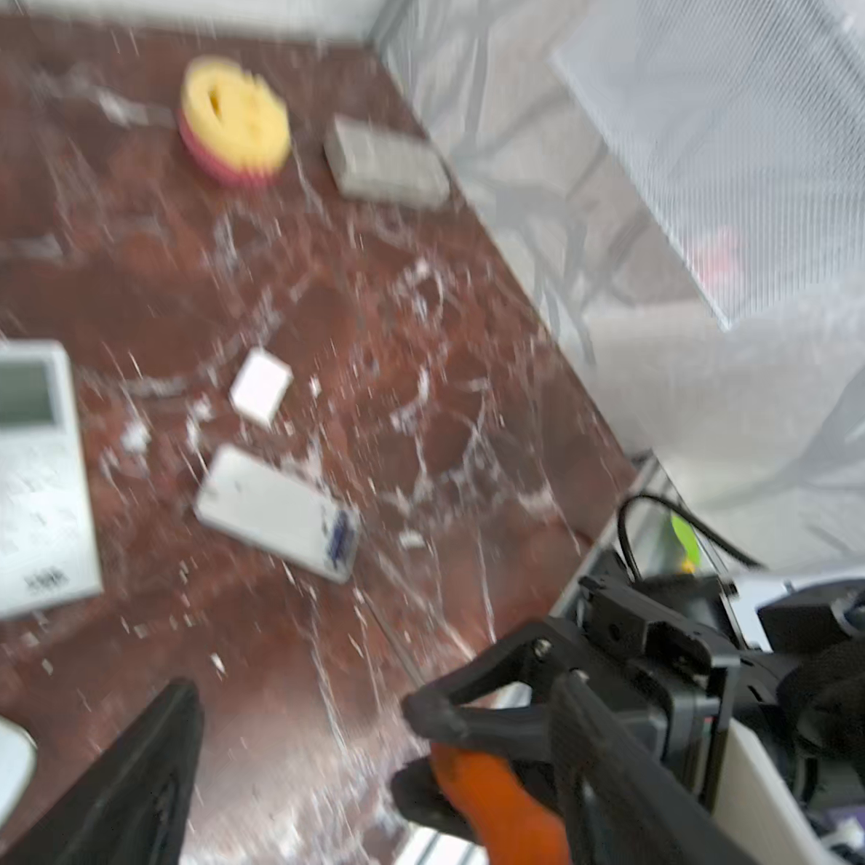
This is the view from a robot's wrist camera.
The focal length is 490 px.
Tell me: right or left, which direction moves the gripper away from the small white cover located at <261, 385>?
Answer: right
Tell me if the face-down remote is on the right or left side of the gripper as shown in the photo.
Answer: left
If we drive the gripper forward 63 cm, do the fingertips stop short of the point where they'd be even with the small white cover located at <261, 385>? (Y/N)
Answer: N
